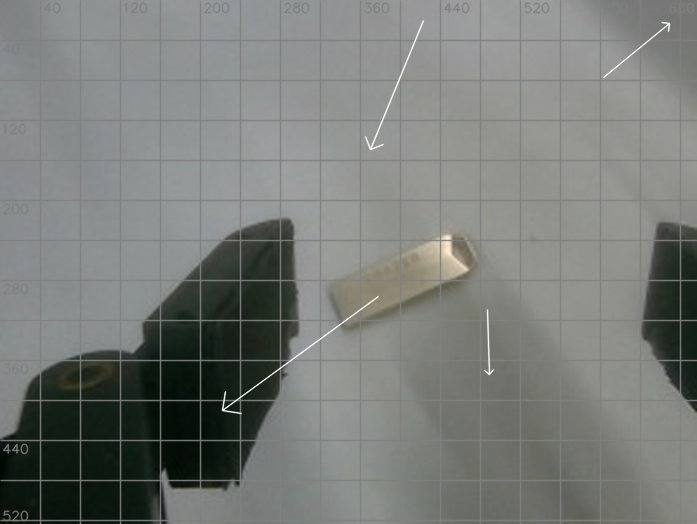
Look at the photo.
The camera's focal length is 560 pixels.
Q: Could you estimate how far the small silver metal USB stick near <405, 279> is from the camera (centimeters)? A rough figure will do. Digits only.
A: 15
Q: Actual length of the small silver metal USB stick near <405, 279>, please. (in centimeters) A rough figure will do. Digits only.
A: 4
